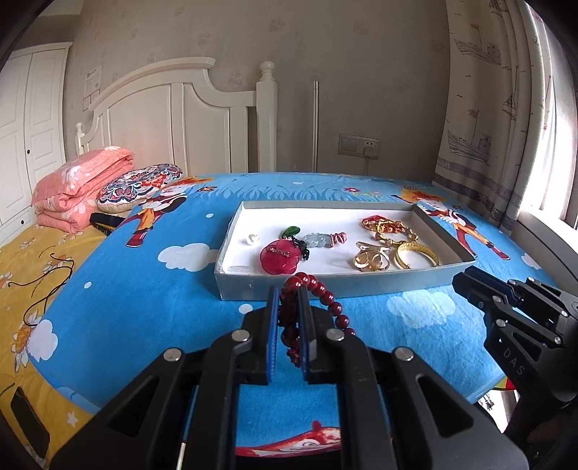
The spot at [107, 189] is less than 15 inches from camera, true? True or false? False.
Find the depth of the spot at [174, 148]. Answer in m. ~0.94 meters.
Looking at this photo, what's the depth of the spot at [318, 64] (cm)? ~71 centimeters.
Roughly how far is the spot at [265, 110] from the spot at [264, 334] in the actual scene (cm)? ~90 centimeters.
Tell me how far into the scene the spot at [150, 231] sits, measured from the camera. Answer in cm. ~31 centimeters.
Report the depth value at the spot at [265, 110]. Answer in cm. ~79 centimeters.
